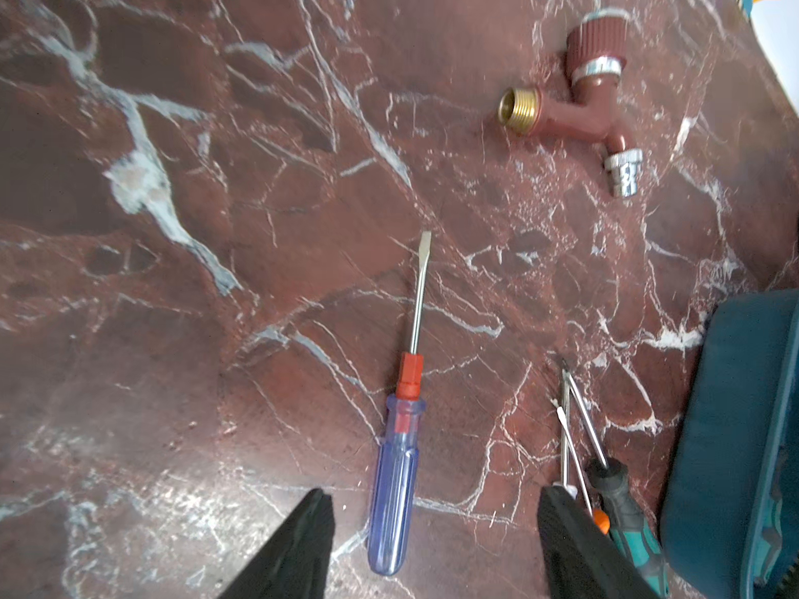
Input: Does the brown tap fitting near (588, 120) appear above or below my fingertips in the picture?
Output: The brown tap fitting near (588, 120) appears above the fingertips in the picture.
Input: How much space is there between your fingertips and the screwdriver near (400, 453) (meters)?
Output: 0.085 meters from the fingertips.
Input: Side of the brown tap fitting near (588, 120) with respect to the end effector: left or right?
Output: From what I can see, right.
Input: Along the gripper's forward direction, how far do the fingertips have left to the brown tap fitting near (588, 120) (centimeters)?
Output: Approximately 18.7 centimeters.
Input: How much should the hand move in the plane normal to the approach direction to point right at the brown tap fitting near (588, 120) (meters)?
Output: Move 0.099 meters right and 0.088 meters up.
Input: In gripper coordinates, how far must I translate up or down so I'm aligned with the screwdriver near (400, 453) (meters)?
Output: It's 0.054 meters down in the gripper's frame.
